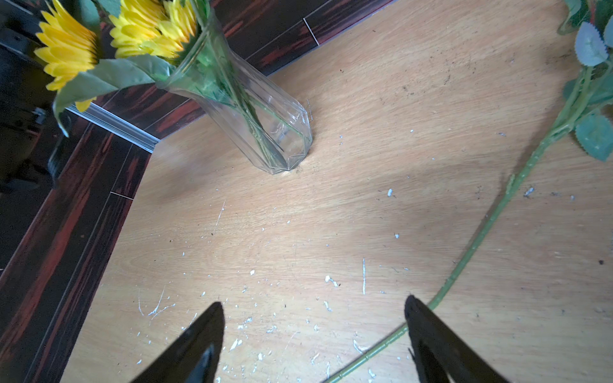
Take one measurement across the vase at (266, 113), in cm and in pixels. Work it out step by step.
True size: about 17.6 cm
Endpoints: (189, 50), (308, 148)
Apparent size = sqrt((308 - 189)^2 + (148 - 50)^2) = 154 px
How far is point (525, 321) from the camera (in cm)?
15.0
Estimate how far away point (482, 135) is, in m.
0.21
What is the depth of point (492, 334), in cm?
15.6
